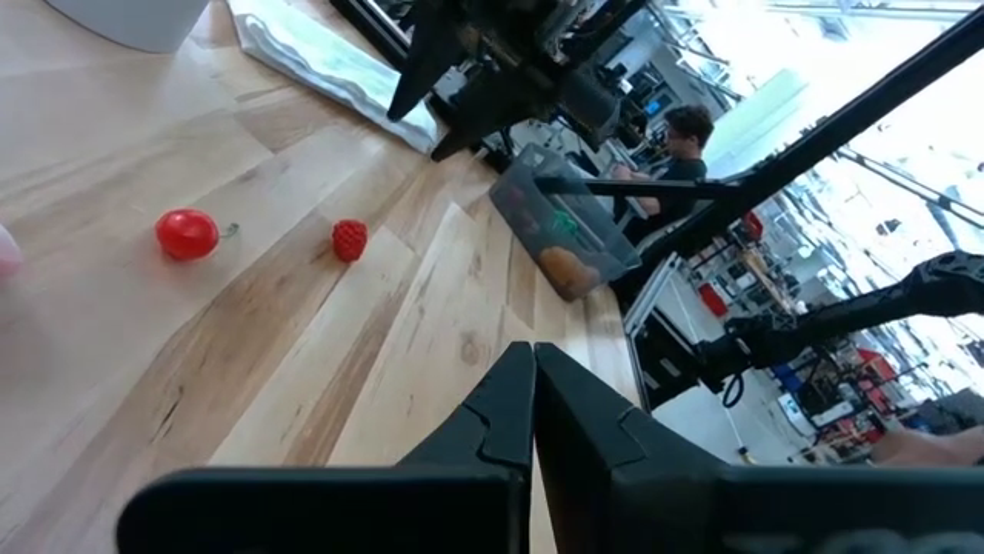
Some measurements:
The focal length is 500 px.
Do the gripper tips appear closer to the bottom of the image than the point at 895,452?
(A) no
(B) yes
A
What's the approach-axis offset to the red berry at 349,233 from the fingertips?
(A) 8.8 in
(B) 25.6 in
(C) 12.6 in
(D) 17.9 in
A
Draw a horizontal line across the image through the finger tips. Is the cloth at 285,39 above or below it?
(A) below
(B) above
B
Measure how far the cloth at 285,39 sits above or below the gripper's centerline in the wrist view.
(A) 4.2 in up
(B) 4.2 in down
A
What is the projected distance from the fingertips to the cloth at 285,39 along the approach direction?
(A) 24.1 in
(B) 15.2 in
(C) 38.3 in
B
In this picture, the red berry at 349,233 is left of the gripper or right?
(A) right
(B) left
B
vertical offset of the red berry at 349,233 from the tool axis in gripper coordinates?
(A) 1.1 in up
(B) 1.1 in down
B
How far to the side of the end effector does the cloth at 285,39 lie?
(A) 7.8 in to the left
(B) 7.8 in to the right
A
